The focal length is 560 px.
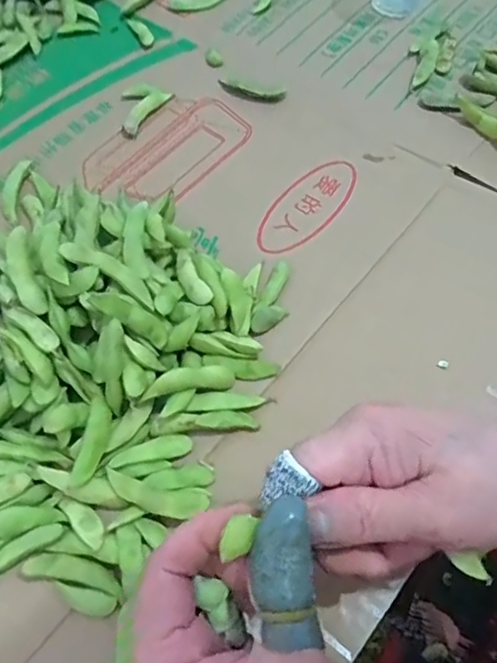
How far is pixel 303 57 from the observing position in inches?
18.13

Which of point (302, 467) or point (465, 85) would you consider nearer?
point (302, 467)

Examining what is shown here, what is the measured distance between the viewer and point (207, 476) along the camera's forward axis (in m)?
0.304

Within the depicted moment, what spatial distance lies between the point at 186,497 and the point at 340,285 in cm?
16.6

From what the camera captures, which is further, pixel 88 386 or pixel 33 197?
pixel 33 197

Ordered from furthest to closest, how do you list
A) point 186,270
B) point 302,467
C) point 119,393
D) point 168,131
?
point 168,131
point 186,270
point 119,393
point 302,467

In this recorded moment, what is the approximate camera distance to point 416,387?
0.326 m

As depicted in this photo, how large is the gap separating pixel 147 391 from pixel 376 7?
389mm

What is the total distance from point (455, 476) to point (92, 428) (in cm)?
18.3

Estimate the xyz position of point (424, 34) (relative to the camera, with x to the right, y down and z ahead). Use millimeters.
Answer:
(141, -238, 449)

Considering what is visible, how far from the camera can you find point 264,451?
1.014ft

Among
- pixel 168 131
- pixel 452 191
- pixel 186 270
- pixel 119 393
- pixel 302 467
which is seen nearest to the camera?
pixel 302 467

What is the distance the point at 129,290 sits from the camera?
0.311m

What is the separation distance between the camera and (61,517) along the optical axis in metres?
0.289

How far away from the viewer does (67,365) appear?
30.2 cm

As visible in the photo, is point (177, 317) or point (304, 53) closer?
point (177, 317)

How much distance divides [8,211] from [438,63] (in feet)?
1.127

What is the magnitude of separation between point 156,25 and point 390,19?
200mm

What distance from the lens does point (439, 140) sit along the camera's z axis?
1.345 feet

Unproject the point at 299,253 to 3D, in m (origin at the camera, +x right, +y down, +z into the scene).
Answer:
(0.034, -0.052, 0.372)

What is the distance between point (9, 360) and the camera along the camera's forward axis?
0.982 feet

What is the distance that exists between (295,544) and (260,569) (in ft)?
0.049

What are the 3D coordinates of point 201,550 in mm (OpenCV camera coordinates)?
(-18, 83, 212)
